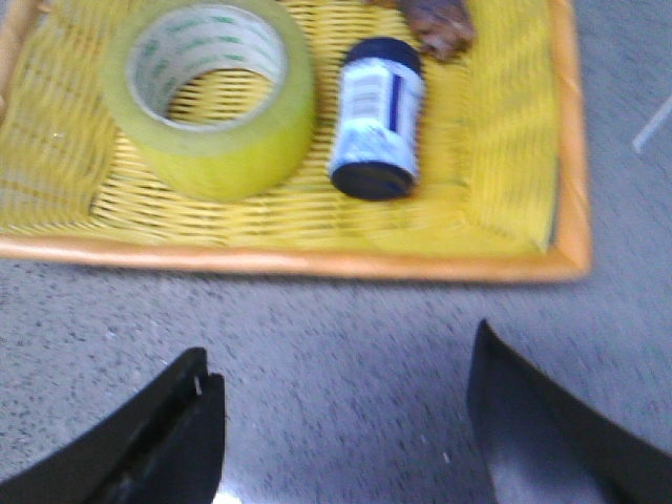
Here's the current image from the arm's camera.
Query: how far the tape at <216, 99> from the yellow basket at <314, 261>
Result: 15.8 cm
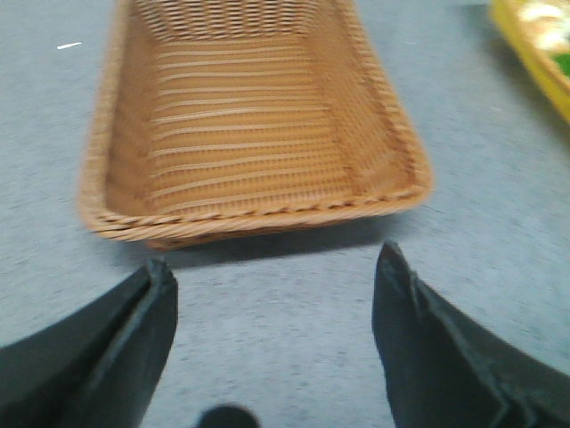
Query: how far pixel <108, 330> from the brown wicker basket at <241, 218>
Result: 19.6 cm
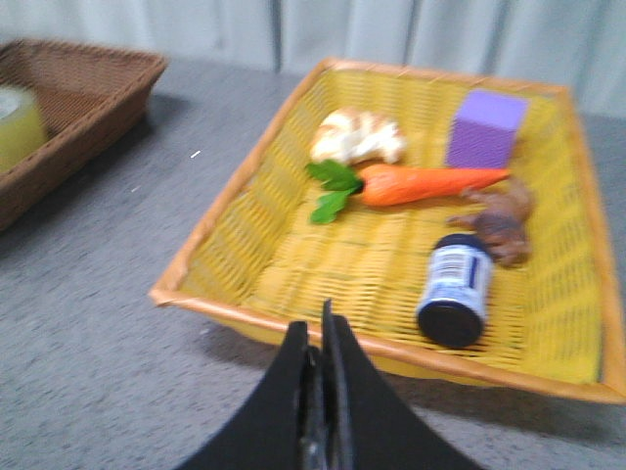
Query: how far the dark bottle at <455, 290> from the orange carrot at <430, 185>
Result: 15.1 cm
